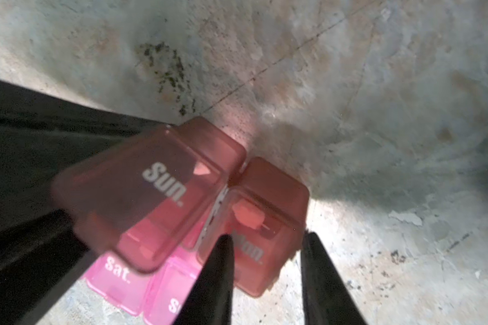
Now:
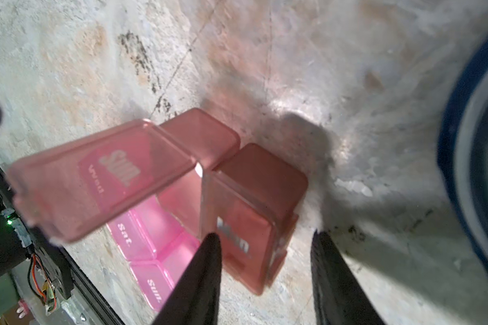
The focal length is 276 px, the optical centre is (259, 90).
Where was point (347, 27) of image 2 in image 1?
[436, 91]
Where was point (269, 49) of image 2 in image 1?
[354, 94]
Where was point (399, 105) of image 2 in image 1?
[463, 156]
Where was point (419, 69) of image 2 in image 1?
[485, 131]
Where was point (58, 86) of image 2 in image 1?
out of view
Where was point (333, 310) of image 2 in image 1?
on the gripper
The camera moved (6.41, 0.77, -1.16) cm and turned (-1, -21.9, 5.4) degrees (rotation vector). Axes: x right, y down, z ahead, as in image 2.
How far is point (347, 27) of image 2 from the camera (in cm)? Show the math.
Same point in image 1: (436, 91)
Lens distortion: small
Without the rotation = (436, 91) rotated by (1, 21.9, -5.4) degrees = (646, 55)
Shift in x = 646 - 347 = 299 px
Pixels from centre = 646 - 259 = 387 px
Depth = (focal length * move right - pixels from centre * move ahead) / shift = (276 * 6.41 - 387 * (-1.16)) / 299 = (1769.16 - (-448.92)) / 299 = 2218.08 / 299 = 7.4 cm
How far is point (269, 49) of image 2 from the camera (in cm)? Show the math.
Same point in image 1: (354, 94)
Lens distortion: small
Without the rotation = (354, 94) rotated by (1, 21.9, -5.4) degrees = (498, 72)
Shift in x = 498 - 269 = 229 px
Pixels from centre = 498 - 259 = 239 px
Depth = (focal length * move right - pixels from centre * move ahead) / shift = (276 * 6.41 - 239 * (-1.16)) / 229 = (1769.16 - (-277.24)) / 229 = 2046.4 / 229 = 8.9 cm
